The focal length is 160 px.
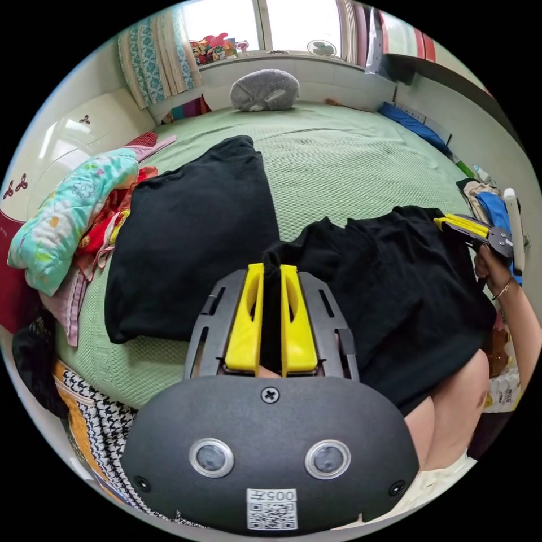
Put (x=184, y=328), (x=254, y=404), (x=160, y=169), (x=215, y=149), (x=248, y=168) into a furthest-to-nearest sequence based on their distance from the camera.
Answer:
(x=160, y=169)
(x=215, y=149)
(x=248, y=168)
(x=184, y=328)
(x=254, y=404)

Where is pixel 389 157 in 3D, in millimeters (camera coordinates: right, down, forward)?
(400, -406, 364)

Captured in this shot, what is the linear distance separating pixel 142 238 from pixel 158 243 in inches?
1.67

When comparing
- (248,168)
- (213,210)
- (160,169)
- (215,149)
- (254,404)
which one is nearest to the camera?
(254,404)

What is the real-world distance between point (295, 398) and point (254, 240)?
18.6 centimetres

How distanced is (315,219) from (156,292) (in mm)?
273

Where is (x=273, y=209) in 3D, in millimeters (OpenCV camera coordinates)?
(0, -102, 234)

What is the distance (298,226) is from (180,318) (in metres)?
0.225

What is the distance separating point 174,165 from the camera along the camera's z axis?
0.419 metres

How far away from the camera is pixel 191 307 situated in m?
0.171

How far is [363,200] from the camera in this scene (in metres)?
0.281

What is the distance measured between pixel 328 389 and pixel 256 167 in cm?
32.5

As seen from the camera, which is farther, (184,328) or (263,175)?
(263,175)

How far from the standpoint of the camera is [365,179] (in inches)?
12.22

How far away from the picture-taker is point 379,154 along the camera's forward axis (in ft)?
1.194

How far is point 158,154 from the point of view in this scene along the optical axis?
50.4cm

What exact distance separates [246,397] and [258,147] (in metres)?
0.535

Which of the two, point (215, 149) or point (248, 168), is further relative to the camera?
point (215, 149)

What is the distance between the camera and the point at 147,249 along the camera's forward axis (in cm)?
18.5

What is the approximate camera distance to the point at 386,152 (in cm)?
37.7

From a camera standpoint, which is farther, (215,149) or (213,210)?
(215,149)

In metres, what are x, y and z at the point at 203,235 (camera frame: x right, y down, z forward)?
(-0.094, -0.054, 0.197)

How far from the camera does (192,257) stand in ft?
0.606
